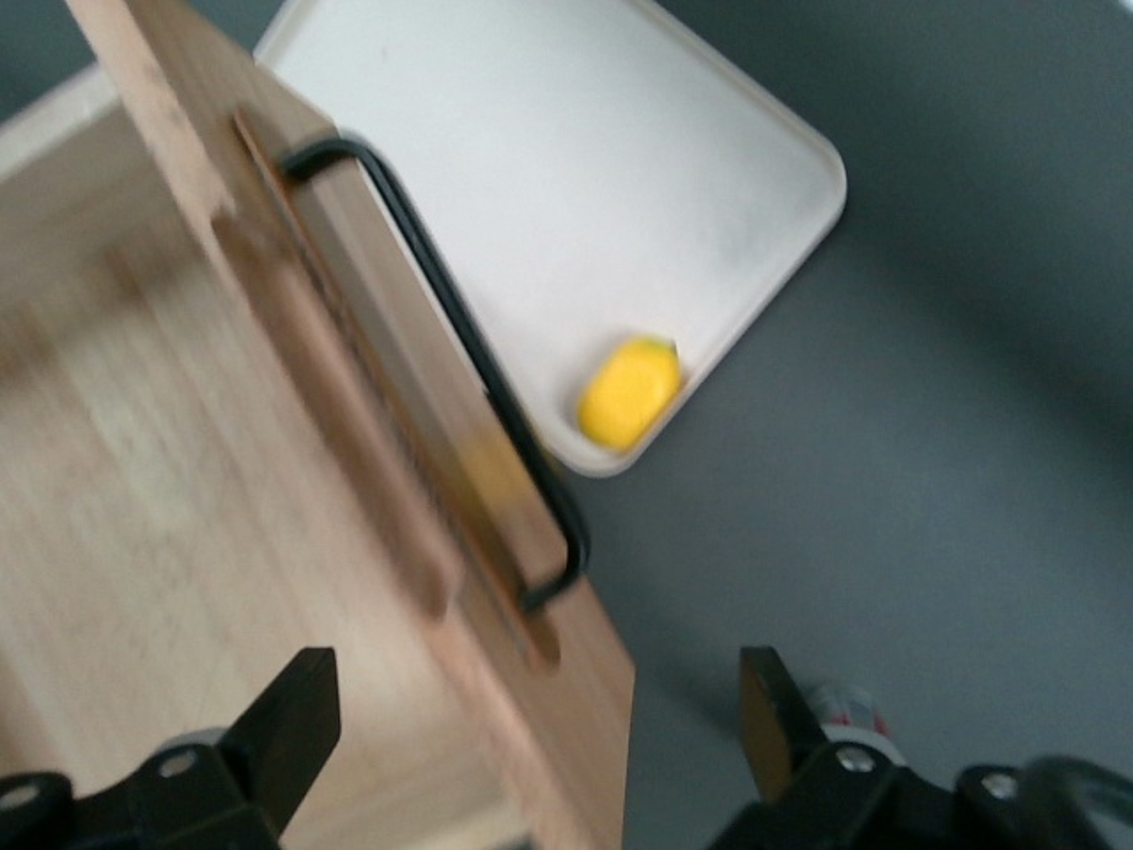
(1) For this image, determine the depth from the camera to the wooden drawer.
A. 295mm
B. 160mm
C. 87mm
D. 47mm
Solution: A
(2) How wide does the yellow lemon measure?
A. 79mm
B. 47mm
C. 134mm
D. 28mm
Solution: B
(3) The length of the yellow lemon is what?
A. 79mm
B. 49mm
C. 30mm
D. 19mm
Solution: A
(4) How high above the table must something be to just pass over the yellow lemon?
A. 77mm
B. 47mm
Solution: B
